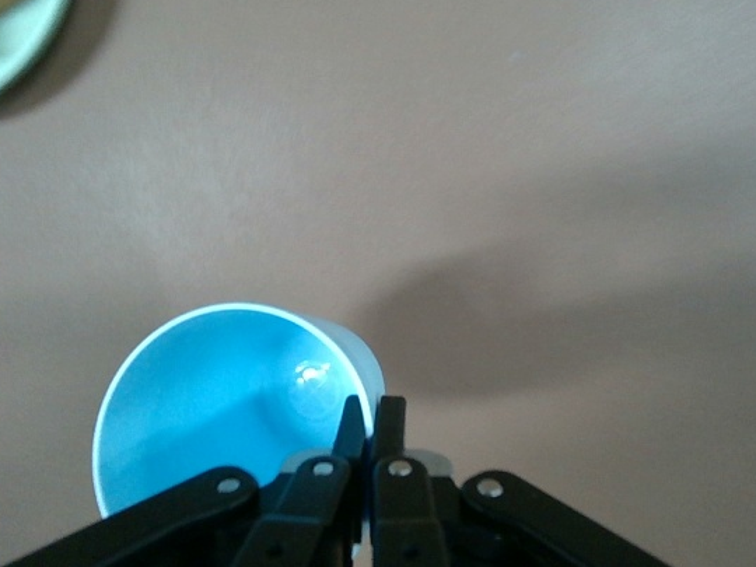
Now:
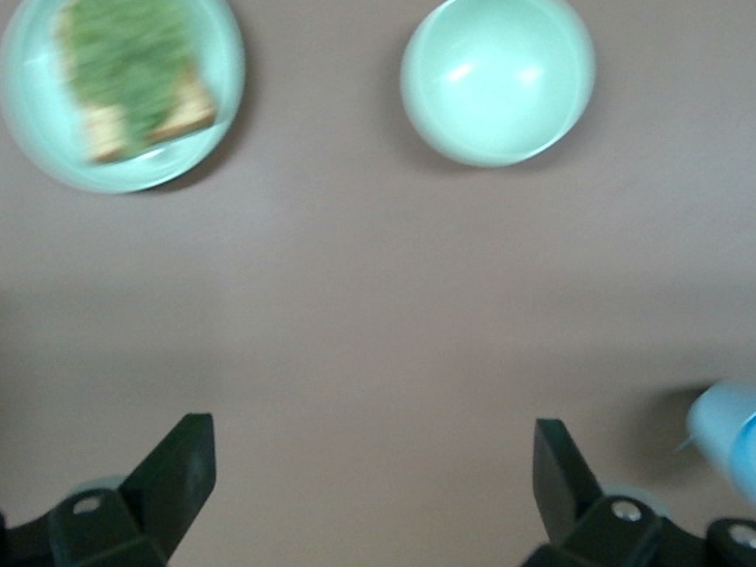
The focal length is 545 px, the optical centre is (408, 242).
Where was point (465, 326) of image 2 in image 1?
[572, 221]
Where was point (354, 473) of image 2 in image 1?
hidden
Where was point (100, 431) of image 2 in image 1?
[32, 512]
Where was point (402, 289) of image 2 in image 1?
[453, 182]
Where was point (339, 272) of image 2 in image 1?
[342, 178]
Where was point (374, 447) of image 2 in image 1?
[462, 446]
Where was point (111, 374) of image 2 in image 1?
[24, 422]
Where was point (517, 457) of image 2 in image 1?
[696, 413]
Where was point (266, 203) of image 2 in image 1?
[194, 90]
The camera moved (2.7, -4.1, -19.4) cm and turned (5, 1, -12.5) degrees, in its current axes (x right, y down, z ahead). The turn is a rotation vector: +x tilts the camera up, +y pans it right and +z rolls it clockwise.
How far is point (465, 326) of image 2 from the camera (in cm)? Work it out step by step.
In image 1: (572, 221)
Lens distortion: small
Corrected for the turn = (572, 221) rotated by (-5, -1, 12.5) degrees = (558, 303)
Shift in x = 558 − 465 = 93 px
Pixels from centre = 558 − 408 = 150 px
Depth = (focal length × move right − pixels from centre × move ahead) ÷ shift = (545 × 2.7 − 150 × (-19.4)) ÷ 93 = (1471.5 − (-2910)) ÷ 93 = 4381.5 ÷ 93 = 47.1 cm
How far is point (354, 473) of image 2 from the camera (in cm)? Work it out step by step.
In image 1: hidden, so can't triangulate
Depth by eye ≈ 47.5 cm
